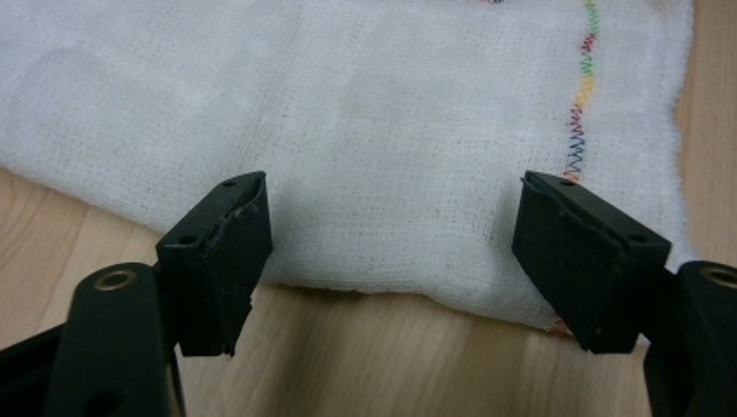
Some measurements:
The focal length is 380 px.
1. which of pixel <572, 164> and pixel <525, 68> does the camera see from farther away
pixel <525, 68>
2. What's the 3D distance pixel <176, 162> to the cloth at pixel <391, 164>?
about 0.067 m
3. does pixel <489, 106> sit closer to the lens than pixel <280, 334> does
nope
